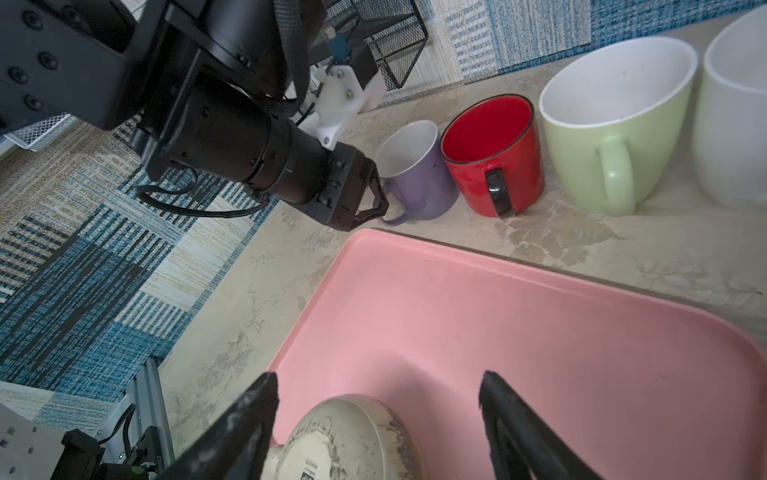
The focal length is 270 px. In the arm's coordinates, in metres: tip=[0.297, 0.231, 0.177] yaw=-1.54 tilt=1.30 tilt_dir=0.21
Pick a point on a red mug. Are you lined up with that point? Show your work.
Red mug: at (504, 117)
Where the gripper would land if lowered vertically: (496, 454)
Gap right in the image ≈ 0.105 m
Gap up in the image ≈ 0.246 m
Image right, in the arm's axes = (cos(yaw), sin(yaw)) = (cos(-1.54), sin(-1.54)) = (0.031, -1.000)
Image up, in the arm's axes = (-sin(yaw), cos(yaw)) = (1.000, 0.031)
Move = gap right · image right + gap up · image up = 0.105 · (0.031, -1.000) + 0.246 · (1.000, 0.031) = (0.249, -0.097) m
Goal = tip + move = (0.297, 0.231) + (0.249, -0.097) = (0.546, 0.134) m
Length of the move = √(0.249² + (-0.097)²) = 0.267 m
Lined up (within 0.02 m)? 0.267 ≥ 0.02, so no
